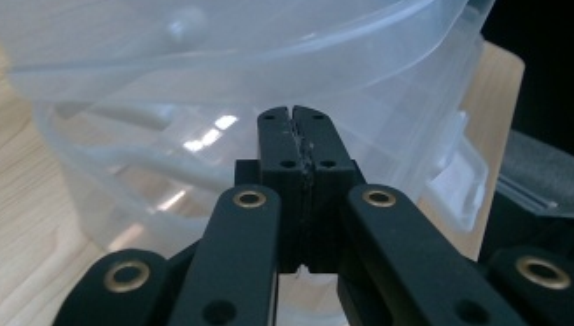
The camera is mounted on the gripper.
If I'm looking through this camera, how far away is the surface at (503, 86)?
Around 49.4 centimeters.
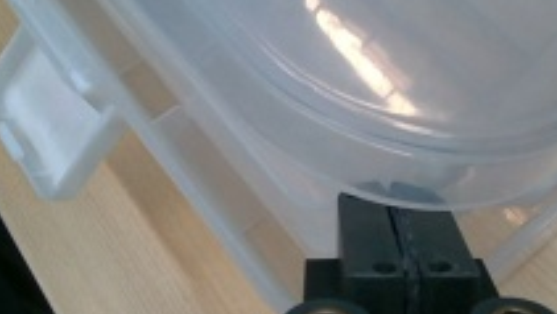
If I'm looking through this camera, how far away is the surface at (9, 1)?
Around 22.7 centimeters.
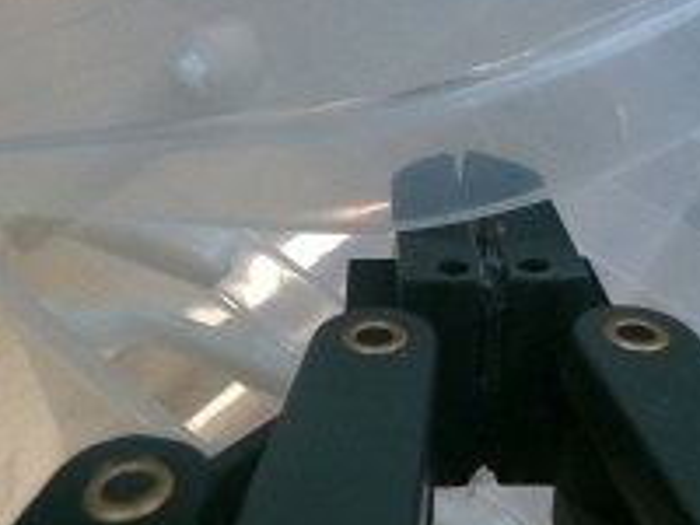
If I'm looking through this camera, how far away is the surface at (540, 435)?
Around 8.6 centimeters.
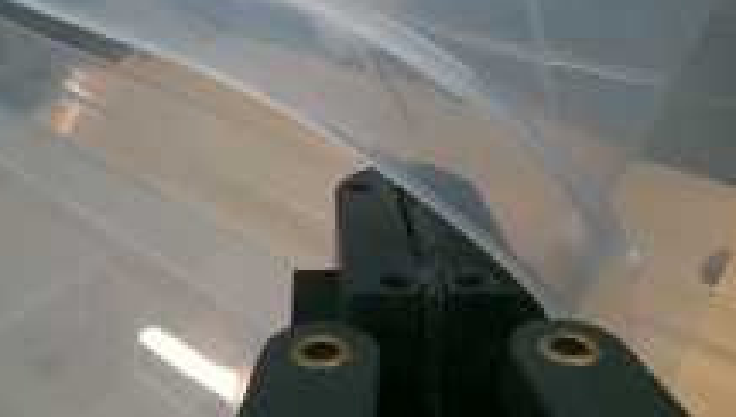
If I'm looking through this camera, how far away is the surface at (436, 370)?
Around 8.3 centimeters.
